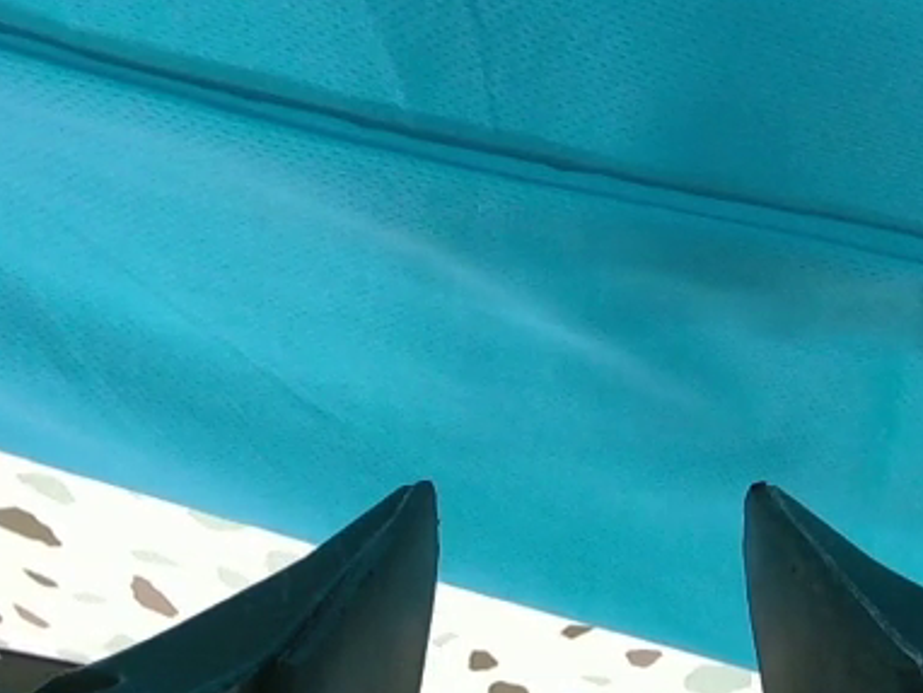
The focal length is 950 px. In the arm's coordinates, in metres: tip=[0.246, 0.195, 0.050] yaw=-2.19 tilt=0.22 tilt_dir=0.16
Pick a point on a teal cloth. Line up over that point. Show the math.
Teal cloth: at (595, 162)
Spot straight below the gripper: (623, 339)
Error right in the image ≈ -0.005 m
Error up in the image ≈ 0.037 m
Image right, in the arm's axes = (cos(yaw), sin(yaw)) = (cos(-2.19), sin(-2.19)) = (-0.580, -0.814)
Image up, in the arm's axes = (-sin(yaw), cos(yaw)) = (0.814, -0.580)
Move = error right × image right + error up × image up = -0.005 × (-0.580, -0.814) + 0.037 × (0.814, -0.580) = (0.033, -0.017) m
Target = tip + move = (0.246, 0.195) + (0.033, -0.017) = (0.279, 0.178) m
Distance to move = √(0.033² + (-0.017)²) = 0.037 m
Lined up already (within 0.02 m)? 0.037 ≥ 0.02, so no
